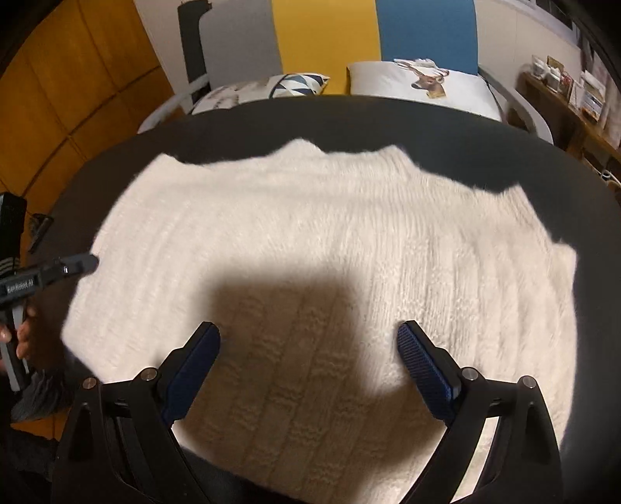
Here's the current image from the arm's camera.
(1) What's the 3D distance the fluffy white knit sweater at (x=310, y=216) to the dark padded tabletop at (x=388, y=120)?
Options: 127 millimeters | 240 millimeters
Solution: 240 millimeters
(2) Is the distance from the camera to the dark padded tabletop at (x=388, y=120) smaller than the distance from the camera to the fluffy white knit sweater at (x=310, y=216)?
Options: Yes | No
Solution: No
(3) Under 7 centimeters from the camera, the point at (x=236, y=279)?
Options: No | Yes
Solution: No
